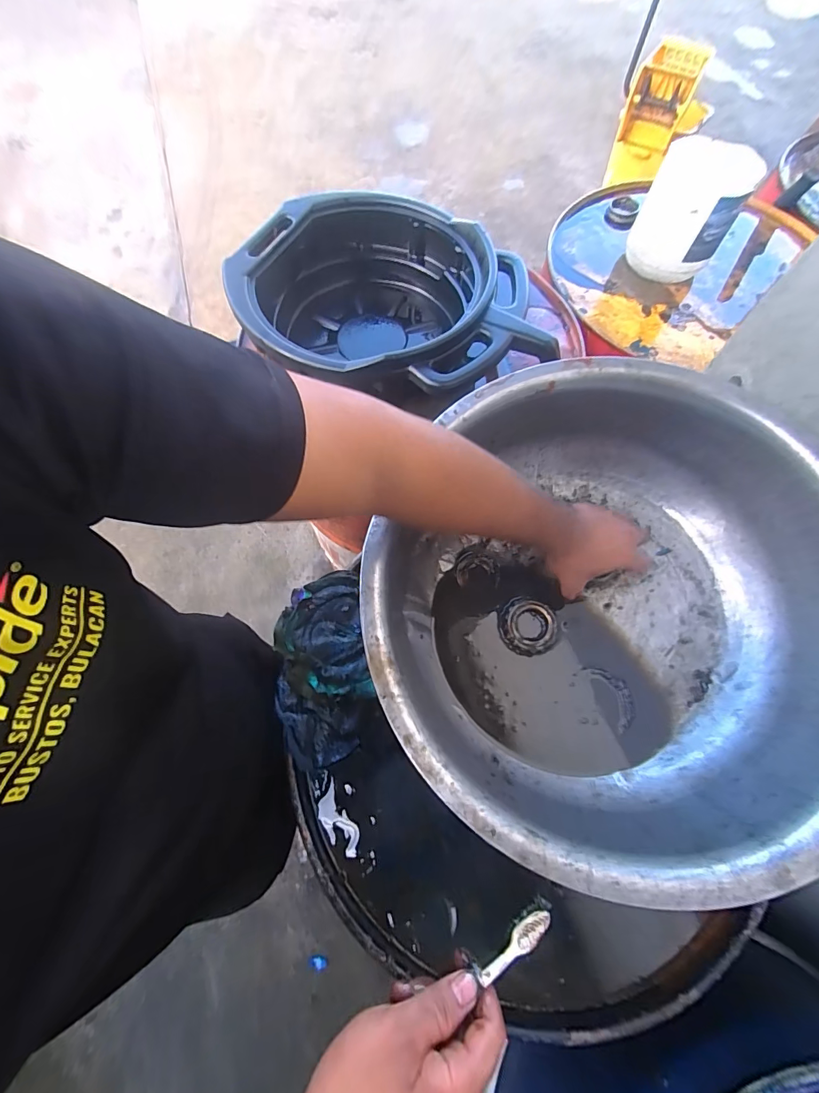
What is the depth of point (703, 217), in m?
0.711
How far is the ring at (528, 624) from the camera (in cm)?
51.4
